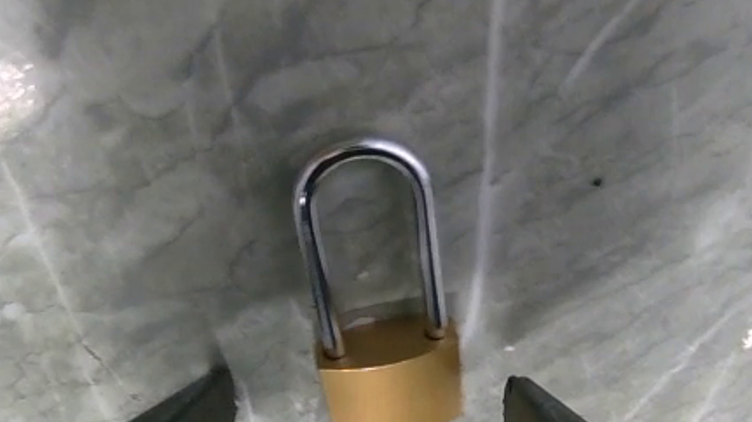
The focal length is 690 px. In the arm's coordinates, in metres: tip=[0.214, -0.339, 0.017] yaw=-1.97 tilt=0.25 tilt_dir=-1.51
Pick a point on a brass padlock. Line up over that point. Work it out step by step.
Brass padlock: pixel (389, 372)
Going straight down, the gripper lands at: (366, 387)
Gap right in the picture ≈ 0.004 m
Gap up in the picture ≈ 0.008 m
Picture right, in the arm's axes = (cos(yaw), sin(yaw)) = (cos(-1.97), sin(-1.97)) = (-0.389, -0.921)
Picture up, in the arm's axes = (-sin(yaw), cos(yaw)) = (0.921, -0.389)
Move = gap right × picture right + gap up × picture up = 0.004 × (-0.389, -0.921) + 0.008 × (0.921, -0.389) = (0.006, -0.007) m
Target = tip + move = (0.214, -0.339) + (0.006, -0.007) = (0.220, -0.346) m
Length of the move = √(0.006² + (-0.007)²) = 0.009 m
Already lined up (within 0.02 m)? 0.009 < 0.02, so yes
